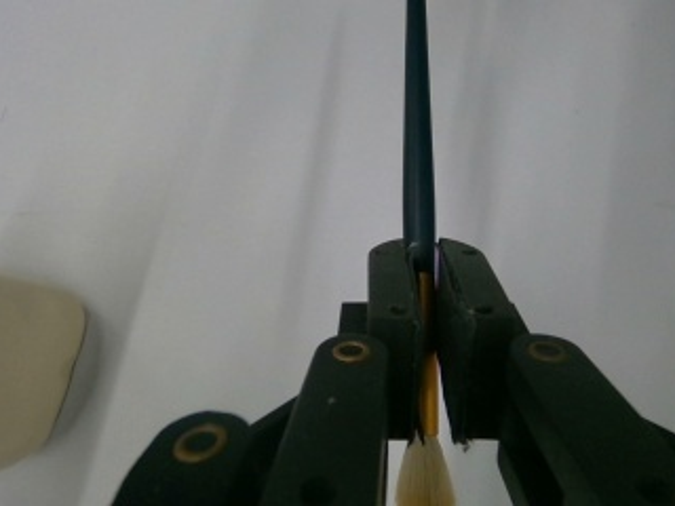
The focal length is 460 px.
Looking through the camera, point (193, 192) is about 23.0 cm away.
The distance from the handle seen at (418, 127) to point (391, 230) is 10.5 cm.
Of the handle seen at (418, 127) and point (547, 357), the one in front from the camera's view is point (547, 357).
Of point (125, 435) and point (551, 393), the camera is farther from point (125, 435).
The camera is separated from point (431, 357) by 9.0 cm.
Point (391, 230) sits 20.2 cm from the camera.
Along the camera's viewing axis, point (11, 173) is 26.1 cm out.
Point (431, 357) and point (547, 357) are 2.7 cm apart.
